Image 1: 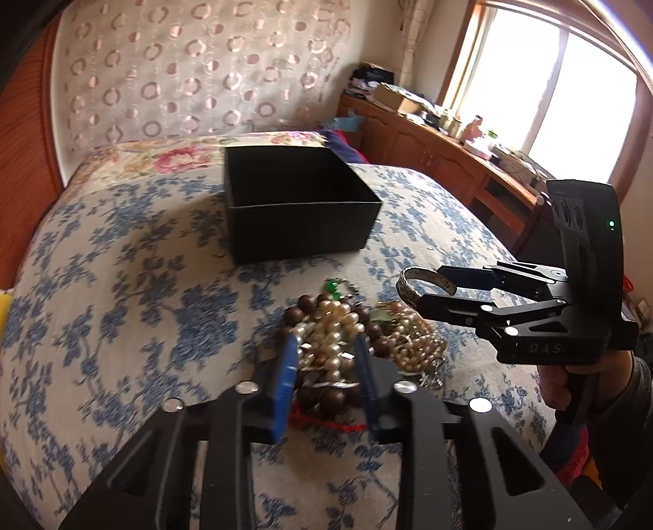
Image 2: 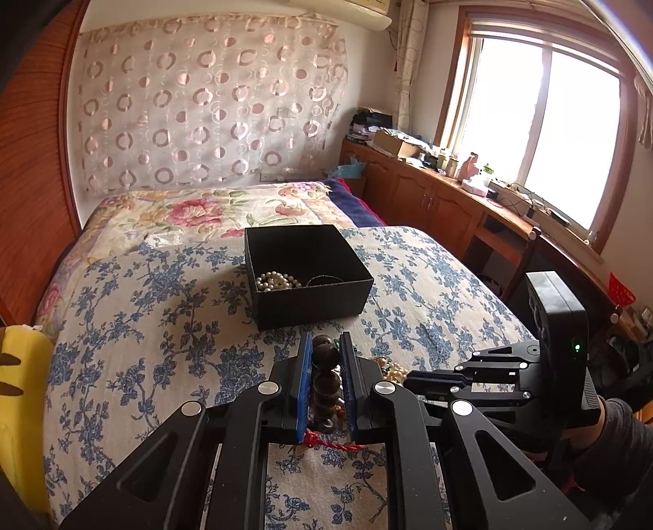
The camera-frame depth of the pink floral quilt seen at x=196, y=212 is 103 centimeters.
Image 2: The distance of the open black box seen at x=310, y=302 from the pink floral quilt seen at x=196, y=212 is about 103 centimeters.
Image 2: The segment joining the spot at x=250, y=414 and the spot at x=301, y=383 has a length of 2 centimeters.
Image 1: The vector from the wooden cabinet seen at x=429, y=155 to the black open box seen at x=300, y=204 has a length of 150 centimeters.
